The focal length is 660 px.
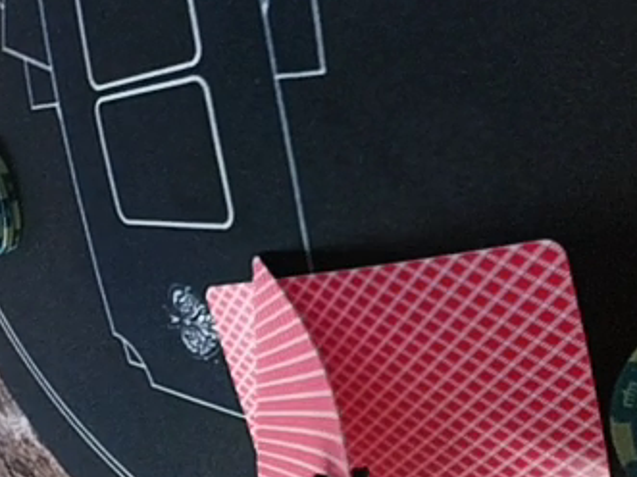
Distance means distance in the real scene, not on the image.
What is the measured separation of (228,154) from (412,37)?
0.05 m

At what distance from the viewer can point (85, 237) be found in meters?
0.19

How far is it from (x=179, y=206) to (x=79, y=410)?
0.404ft

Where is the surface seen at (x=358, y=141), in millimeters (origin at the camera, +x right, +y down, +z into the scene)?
(7, -17, 111)

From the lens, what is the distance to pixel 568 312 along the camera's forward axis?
3.73 inches

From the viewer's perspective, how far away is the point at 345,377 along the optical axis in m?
0.13

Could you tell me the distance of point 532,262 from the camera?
0.10 meters

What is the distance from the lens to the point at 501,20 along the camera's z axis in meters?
0.09

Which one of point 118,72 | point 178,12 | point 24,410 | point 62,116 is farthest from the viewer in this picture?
point 24,410

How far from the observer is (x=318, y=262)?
0.416ft

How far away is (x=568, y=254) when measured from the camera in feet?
0.30

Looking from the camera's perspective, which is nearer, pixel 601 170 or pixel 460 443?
pixel 601 170

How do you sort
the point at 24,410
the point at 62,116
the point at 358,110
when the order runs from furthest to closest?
the point at 24,410
the point at 62,116
the point at 358,110

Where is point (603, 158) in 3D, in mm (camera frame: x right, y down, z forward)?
(39, -11, 85)

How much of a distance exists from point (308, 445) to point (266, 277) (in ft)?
0.12

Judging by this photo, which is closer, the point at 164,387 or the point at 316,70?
the point at 316,70

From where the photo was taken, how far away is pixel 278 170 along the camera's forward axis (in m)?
0.13

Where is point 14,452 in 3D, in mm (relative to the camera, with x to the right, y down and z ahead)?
(-169, 122, 330)

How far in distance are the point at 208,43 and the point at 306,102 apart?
0.091 ft

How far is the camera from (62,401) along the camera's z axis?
24.2 centimetres

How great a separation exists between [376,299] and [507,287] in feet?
0.09

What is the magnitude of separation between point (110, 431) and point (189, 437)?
0.05 m
